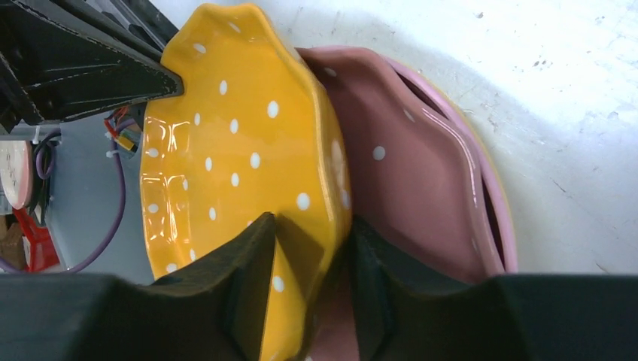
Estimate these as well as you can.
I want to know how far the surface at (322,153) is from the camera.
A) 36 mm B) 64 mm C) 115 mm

C

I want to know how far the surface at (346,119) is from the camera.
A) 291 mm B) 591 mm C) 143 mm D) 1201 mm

C

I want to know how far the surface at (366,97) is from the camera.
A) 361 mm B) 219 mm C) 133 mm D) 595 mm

C

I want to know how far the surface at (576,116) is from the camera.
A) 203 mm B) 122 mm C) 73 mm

B

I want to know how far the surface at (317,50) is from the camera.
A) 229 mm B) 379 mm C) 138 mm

C

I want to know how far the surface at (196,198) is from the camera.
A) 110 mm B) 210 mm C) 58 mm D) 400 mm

B

